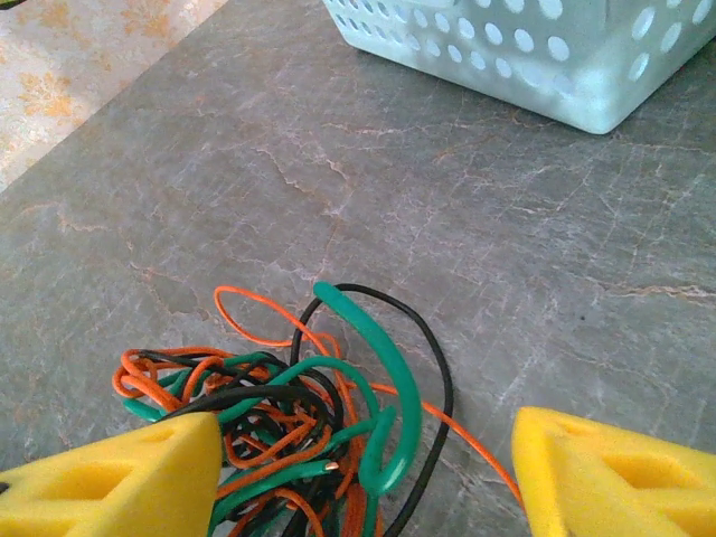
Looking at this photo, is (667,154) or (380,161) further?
(380,161)

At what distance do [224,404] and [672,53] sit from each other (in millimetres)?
181

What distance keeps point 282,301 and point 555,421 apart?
0.13 meters

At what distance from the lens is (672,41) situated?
14.4 centimetres

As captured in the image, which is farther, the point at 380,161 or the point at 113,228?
the point at 113,228

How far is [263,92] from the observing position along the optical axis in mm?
315

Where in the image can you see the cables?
(297, 420)

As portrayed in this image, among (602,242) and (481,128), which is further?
(481,128)

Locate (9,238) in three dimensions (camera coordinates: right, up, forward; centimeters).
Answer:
(-32.0, 2.4, 39.2)

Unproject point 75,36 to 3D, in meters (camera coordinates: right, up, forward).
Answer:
(-0.306, 0.244, 0.462)

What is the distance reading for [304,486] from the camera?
0.12 m

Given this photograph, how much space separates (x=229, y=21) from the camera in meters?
0.44

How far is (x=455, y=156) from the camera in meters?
0.19

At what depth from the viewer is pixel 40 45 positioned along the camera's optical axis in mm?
453

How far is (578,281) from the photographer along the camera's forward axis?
138 mm

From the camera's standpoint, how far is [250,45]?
0.38 metres

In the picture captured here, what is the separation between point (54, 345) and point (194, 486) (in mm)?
234

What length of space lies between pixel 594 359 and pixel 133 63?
0.56 metres
